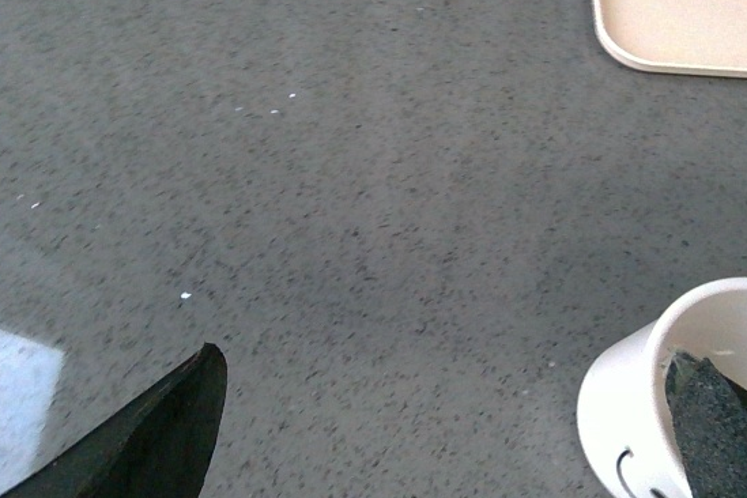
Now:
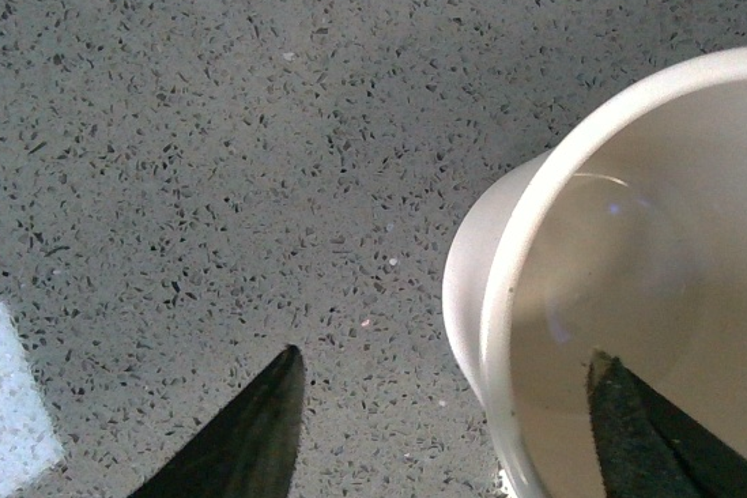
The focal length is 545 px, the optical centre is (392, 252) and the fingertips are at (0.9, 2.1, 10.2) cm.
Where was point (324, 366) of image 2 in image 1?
[492, 406]
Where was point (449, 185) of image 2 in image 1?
[598, 336]
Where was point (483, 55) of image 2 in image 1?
[637, 275]
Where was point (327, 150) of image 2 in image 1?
[534, 289]
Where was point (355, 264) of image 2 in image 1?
[530, 356]
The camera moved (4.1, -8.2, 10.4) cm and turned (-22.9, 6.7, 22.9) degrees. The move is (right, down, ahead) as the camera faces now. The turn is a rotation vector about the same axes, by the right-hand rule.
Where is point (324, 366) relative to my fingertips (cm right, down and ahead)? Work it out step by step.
In image 1: (492, 406)
Lens distortion: small
With the camera's turn undone = (492, 406) rotated by (22.9, -6.7, -22.9) degrees = (434, 152)
Parallax in y = 152 − 366 = -214 px
Pixels from centre = 152 − 252 = -100 px
Depth = (focal length × move down − pixels from centre × move ahead) ÷ parallax = (545 × (-8.2) − (-100) × 10.4) ÷ (-214) = (-4469 − (-1040)) ÷ (-214) = -3429 ÷ (-214) = 16.0 cm
Right of the camera = (x − centre x) × depth ÷ focal length = (324 − 392) × 16.0 ÷ 545 = -2.0 cm
Down from the camera = (y − centre y) × depth ÷ focal length = (366 − 252) × 16.0 ÷ 545 = 3.3 cm
From the fingertips = (right, down, depth) − fingertips = (-2.0, 3.3, 16.0) − (0.9, 2.1, 10.2) = (-2.9, 1.2, 5.8) cm
Is that point where the fingertips would close? no
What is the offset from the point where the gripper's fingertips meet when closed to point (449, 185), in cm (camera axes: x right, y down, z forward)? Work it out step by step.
In image 1: (598, 336)
Lens distortion: small
With the camera's turn undone = (598, 336) rotated by (22.9, -6.7, -22.9) degrees = (509, 45)
Parallax in y = 45 − 185 = -140 px
Pixels from centre = 45 − 252 = -207 px
Depth = (focal length × move down − pixels from centre × move ahead) ÷ parallax = (545 × (-8.2) − (-207) × 10.4) ÷ (-140) = (-4469 − (-2152.8)) ÷ (-140) = -2316.2 ÷ (-140) = 16.5 cm
Right of the camera = (x − centre x) × depth ÷ focal length = (449 − 392) × 16.5 ÷ 545 = 1.7 cm
Down from the camera = (y − centre y) × depth ÷ focal length = (185 − 252) × 16.5 ÷ 545 = -2.0 cm
From the fingertips = (right, down, depth) − fingertips = (1.7, -2.0, 16.5) − (0.9, 2.1, 10.2) = (0.8, -4.1, 6.3) cm
Is that point where the fingertips would close? no
